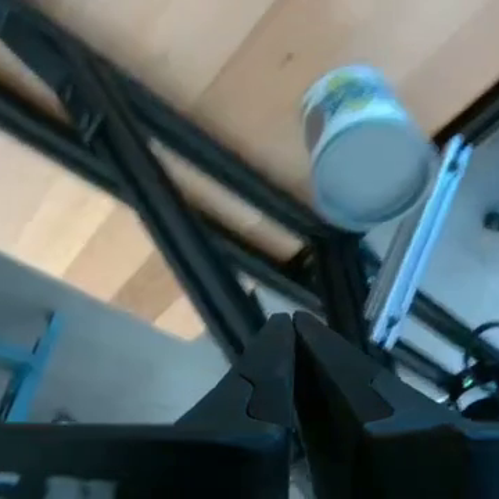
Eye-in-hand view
### The can seen at (370, 150), length end to end, in cm?
9.7 cm.

### 8 cm of clearance, enough for the can seen at (370, 150)? Reply YES or NO.
YES.

### Along the viewing direction, how far away is the can seen at (370, 150), in cm?
23.2 cm.

